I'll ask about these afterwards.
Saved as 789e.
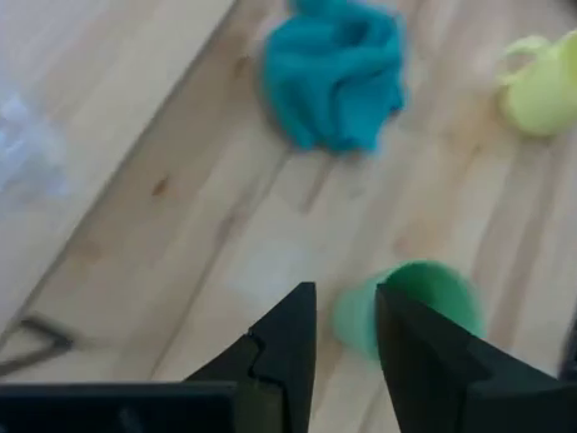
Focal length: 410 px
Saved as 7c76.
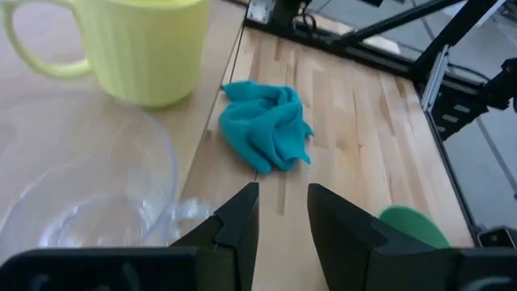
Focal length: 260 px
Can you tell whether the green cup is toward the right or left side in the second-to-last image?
right
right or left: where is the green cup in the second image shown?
right
